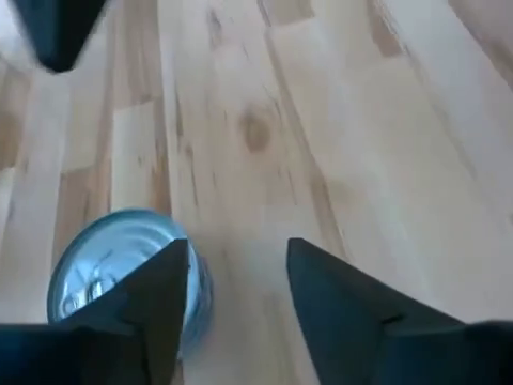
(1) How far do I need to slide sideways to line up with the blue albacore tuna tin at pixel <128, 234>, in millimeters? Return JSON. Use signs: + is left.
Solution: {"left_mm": 55}
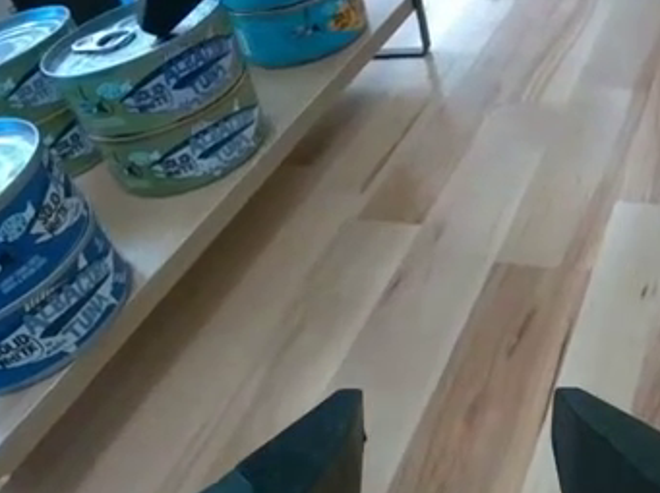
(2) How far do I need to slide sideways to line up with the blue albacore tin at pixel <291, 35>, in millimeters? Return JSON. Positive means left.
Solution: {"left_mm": 78}
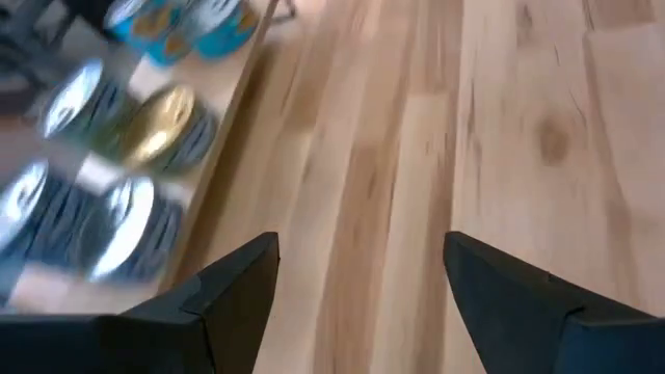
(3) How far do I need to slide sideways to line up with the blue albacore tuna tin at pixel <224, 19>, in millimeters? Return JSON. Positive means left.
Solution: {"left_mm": 122}
